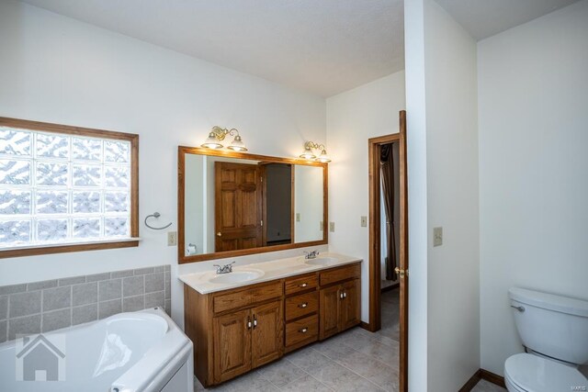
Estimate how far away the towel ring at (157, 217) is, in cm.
230.1
